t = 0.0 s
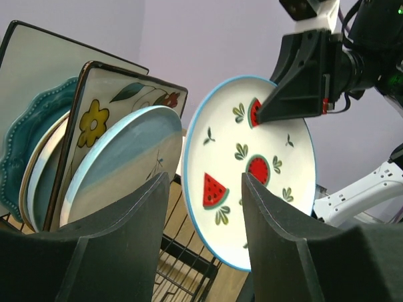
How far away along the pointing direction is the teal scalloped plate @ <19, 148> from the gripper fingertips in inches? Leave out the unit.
3.3
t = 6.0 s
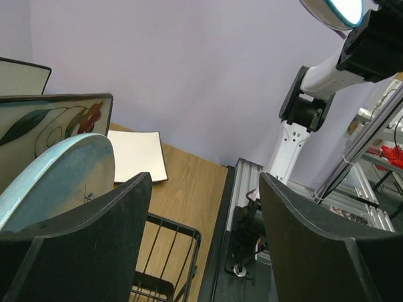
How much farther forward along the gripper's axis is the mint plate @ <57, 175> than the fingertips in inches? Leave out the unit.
1.0
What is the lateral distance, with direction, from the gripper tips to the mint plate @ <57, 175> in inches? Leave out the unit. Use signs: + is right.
-4.4
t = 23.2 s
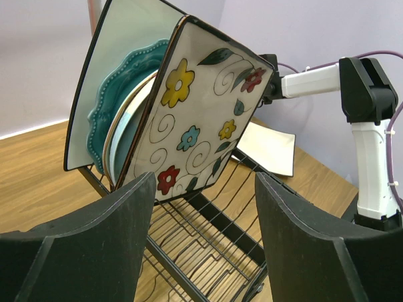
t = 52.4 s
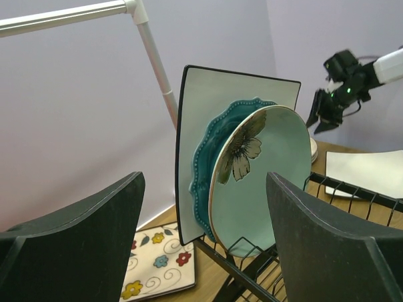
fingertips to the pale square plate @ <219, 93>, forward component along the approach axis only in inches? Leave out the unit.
6.8
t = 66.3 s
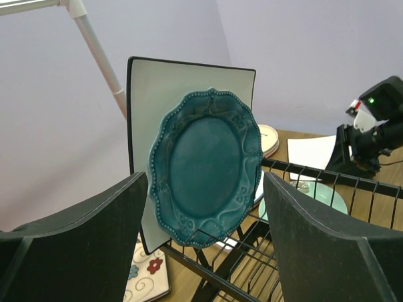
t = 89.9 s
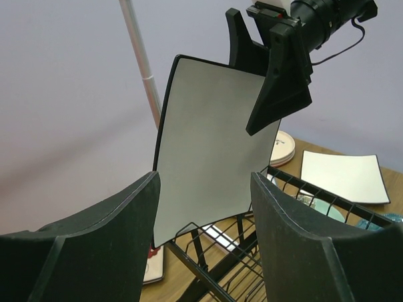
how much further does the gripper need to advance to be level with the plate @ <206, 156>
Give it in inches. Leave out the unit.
4.7
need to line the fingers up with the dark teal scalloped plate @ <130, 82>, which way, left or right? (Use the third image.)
left
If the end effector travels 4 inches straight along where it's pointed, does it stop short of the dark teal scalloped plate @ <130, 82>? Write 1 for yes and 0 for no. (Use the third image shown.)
1
